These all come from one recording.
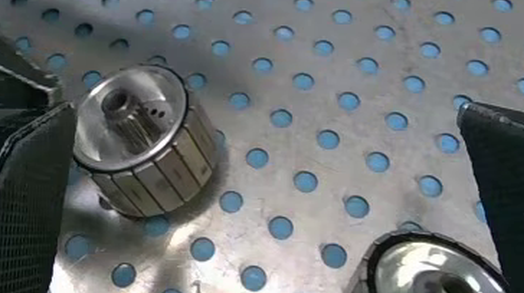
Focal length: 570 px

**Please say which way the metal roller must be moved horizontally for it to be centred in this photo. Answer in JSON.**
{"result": "right"}

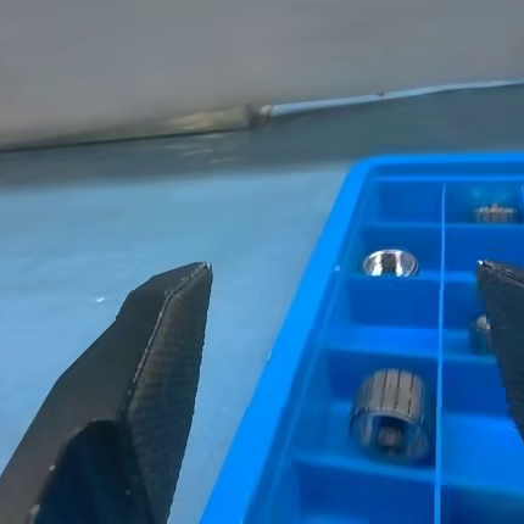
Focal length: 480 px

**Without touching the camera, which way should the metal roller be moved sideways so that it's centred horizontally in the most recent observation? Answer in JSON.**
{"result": "left"}

